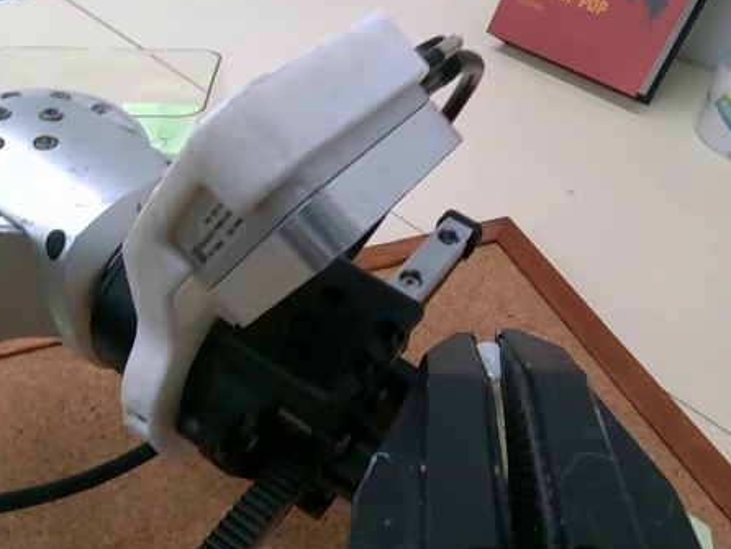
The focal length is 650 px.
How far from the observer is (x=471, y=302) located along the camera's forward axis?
1.041 feet

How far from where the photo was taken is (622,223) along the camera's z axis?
386 millimetres

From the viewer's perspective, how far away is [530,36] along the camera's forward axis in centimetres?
56.2

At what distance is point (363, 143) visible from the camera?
0.319ft

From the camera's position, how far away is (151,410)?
0.439 feet

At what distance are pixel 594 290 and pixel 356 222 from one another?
10.76 inches

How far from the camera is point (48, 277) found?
0.16 m

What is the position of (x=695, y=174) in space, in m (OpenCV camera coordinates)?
(0.234, -0.071, 0.438)

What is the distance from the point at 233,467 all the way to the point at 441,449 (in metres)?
0.09

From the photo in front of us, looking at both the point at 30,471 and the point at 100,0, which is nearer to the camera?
the point at 30,471

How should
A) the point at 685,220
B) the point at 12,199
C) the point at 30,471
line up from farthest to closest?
the point at 685,220, the point at 30,471, the point at 12,199

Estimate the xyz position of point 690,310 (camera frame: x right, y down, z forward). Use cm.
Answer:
(17.3, 1.9, 32.7)

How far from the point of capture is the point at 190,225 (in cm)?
10.3

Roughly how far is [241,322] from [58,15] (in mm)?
610

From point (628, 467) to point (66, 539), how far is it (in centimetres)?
21.4

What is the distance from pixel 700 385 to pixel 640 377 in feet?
0.12

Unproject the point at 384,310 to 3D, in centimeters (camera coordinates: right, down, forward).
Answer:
(0.4, 0.8, 14.5)

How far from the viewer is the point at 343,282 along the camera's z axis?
14.8cm

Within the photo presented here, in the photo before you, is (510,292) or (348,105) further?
(510,292)

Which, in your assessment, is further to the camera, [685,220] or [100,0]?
[100,0]

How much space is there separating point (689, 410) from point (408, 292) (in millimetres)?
186

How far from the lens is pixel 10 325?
16.7 centimetres

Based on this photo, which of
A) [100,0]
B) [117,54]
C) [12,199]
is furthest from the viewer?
[100,0]
